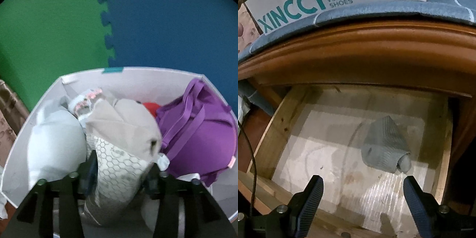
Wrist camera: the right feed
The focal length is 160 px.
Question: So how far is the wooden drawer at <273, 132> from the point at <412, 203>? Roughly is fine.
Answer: 34 centimetres

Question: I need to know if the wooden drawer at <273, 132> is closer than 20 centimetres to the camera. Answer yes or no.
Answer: No

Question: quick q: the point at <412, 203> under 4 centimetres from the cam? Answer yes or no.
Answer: No

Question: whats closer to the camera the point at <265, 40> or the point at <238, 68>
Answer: The point at <265, 40>

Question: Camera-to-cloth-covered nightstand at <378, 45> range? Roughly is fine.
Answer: 10 centimetres

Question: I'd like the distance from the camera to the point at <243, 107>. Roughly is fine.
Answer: 92 centimetres

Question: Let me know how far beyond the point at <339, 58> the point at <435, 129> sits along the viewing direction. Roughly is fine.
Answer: 15 centimetres

